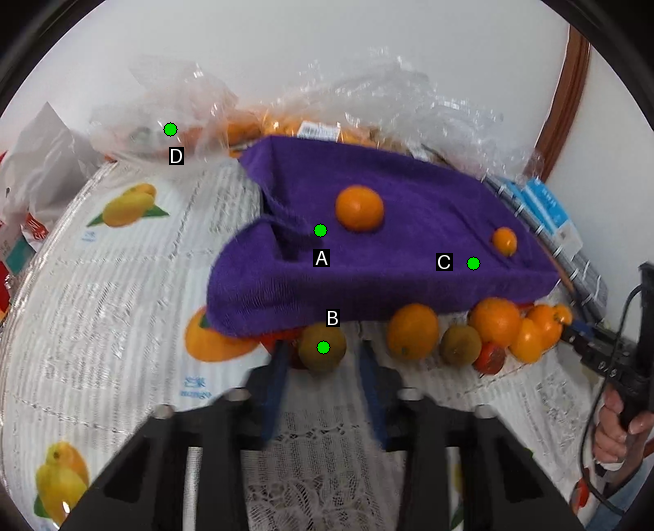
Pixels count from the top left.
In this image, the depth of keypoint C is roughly 215 mm.
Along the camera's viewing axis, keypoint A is 194 mm out.
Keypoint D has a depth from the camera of 202 mm.
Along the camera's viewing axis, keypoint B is 119 mm out.
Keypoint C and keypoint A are 153 mm apart.
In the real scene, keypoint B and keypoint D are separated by 277 mm, point to point.
